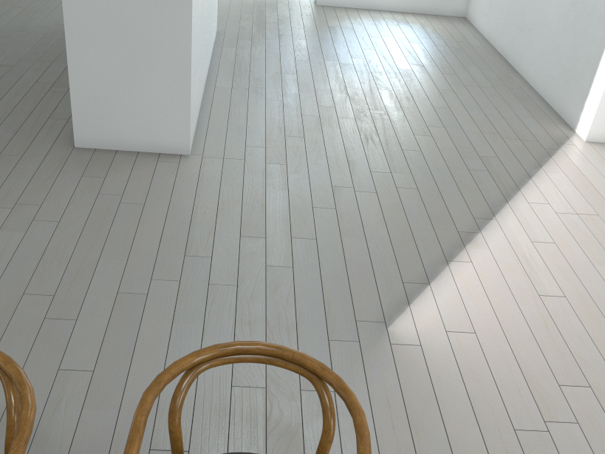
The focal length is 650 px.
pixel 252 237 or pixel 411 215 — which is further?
pixel 411 215

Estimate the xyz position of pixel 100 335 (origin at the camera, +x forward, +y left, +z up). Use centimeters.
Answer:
(262, 82, -44)

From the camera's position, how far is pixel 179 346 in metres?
2.62

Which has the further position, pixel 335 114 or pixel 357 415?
pixel 335 114

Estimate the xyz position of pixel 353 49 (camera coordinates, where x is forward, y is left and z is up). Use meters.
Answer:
(6.18, -0.48, 1.67)

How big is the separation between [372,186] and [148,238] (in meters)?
1.41

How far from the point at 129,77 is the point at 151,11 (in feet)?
1.34

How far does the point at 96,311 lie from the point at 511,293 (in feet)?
6.28

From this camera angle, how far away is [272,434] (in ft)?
7.56

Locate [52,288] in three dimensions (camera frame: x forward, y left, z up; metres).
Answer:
(2.83, 1.09, -0.27)

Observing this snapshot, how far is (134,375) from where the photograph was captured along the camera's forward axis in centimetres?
246

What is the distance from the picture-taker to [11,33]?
5.62 metres

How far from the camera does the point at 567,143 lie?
480 cm

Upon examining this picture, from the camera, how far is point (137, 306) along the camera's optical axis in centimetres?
279

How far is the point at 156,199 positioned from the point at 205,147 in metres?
0.71

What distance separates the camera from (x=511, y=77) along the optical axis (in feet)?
19.5

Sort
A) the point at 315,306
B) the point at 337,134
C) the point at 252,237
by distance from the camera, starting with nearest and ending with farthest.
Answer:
the point at 315,306, the point at 252,237, the point at 337,134

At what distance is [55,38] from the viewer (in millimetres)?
5616

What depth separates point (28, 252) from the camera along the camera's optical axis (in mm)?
3025

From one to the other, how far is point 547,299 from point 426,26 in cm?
470

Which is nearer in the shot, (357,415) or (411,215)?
(357,415)

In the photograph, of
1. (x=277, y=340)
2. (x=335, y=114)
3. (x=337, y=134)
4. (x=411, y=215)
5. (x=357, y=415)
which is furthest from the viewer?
(x=335, y=114)

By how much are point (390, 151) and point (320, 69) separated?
1.58 m
